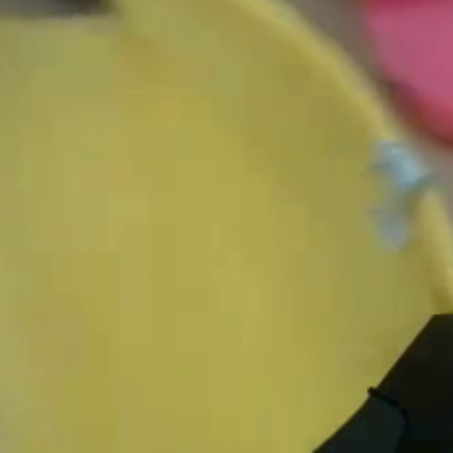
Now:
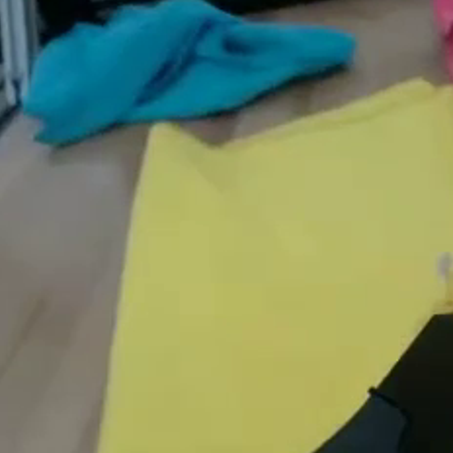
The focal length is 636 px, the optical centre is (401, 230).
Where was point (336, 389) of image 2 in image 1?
[222, 409]
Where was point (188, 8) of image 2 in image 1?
out of view
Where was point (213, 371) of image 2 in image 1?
[72, 368]
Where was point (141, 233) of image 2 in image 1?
out of view
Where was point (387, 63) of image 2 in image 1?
out of view
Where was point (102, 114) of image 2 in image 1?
out of view
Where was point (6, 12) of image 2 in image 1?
out of view
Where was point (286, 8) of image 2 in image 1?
out of view
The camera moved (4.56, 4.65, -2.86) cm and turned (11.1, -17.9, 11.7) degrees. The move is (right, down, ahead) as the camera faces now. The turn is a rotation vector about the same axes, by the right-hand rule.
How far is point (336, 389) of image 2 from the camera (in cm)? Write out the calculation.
In image 1: (222, 409)
Lens distortion: small
Corrected for the turn = (222, 409) rotated by (-11.1, 17.9, -11.7) degrees = (473, 558)
Disparity in y = 558 - 389 = 169 px
Pixels from centre = 558 - 230 = 328 px
Depth = (focal length * move down - pixels from centre * move ahead) / disparity = (636 * 4.65 - 328 * (-2.86)) / 169 = (2957.4 - (-938.08)) / 169 = 3895.48 / 169 = 23.1 cm
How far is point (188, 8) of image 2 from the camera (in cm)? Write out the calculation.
In image 1: out of view, so can't triangulate
Depth ~ 42.9 cm
